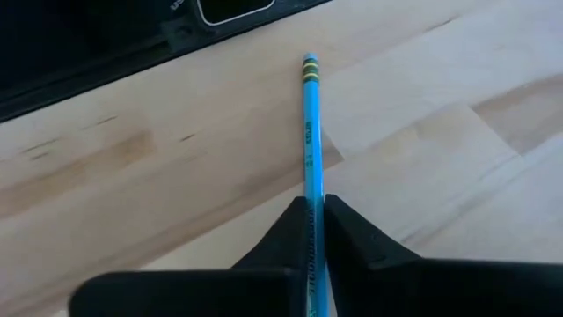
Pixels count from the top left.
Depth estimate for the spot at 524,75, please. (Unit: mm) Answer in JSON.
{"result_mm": 126}
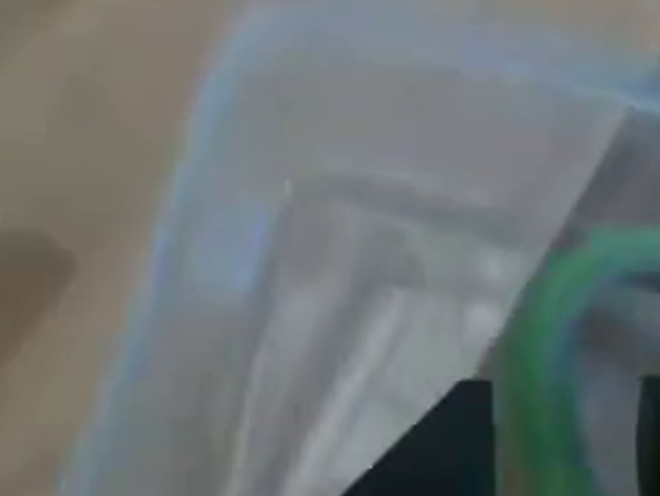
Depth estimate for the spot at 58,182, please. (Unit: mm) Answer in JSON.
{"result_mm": 141}
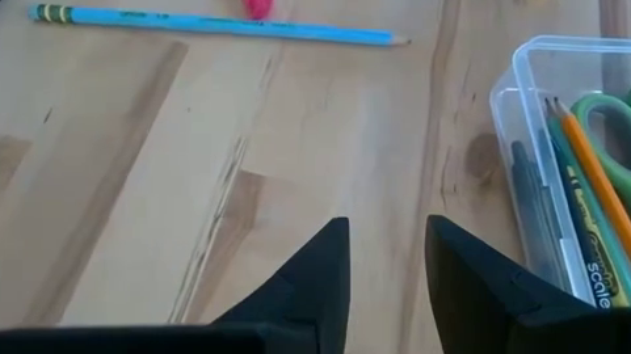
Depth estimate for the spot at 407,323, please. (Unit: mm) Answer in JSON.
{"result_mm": 176}
